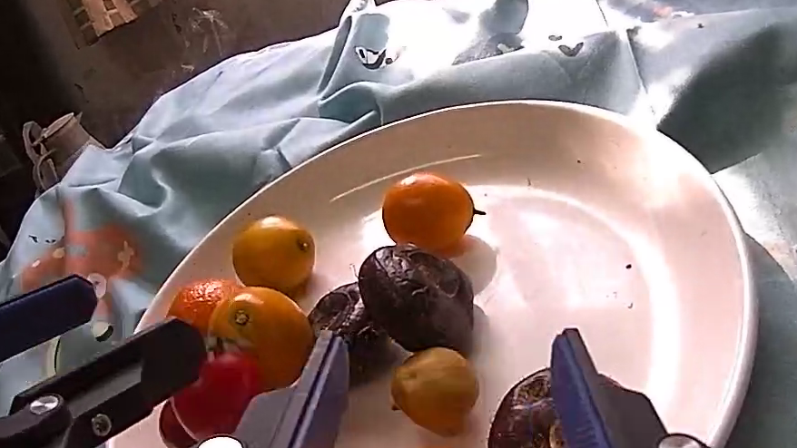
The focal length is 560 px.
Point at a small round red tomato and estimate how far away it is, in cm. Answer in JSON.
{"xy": [211, 407], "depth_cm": 16.5}
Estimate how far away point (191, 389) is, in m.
0.166
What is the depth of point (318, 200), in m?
0.292
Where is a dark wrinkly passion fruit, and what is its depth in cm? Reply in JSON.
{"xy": [417, 293], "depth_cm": 18.4}
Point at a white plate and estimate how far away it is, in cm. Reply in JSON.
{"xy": [604, 231], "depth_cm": 22.3}
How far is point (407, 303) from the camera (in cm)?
18.4
